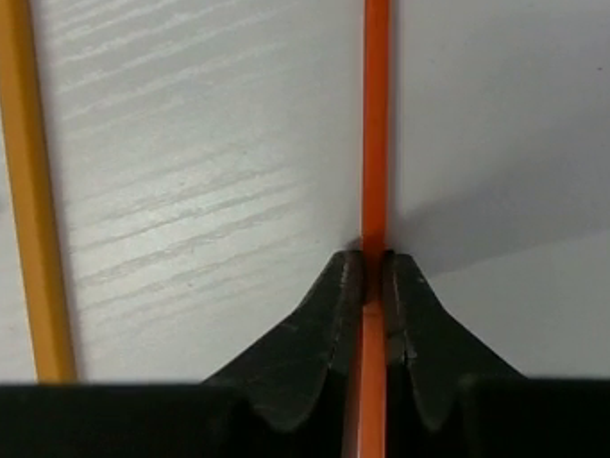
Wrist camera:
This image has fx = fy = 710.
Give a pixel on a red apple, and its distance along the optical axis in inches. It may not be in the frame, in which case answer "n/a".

n/a

Point to a thin orange utensil. It may not be in the frame, in which case answer "n/a".

[374, 11]

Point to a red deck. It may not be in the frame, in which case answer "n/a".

n/a

Say how much deeper the yellow-orange handle at [11, 47] sits than the spot at pixel [258, 362]. It may not be in the frame, in which case answer "n/a".

1.7 inches.

From the camera, how far is the spot at pixel [455, 376]?

3.2 inches.

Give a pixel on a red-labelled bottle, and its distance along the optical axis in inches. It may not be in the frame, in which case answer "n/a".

n/a

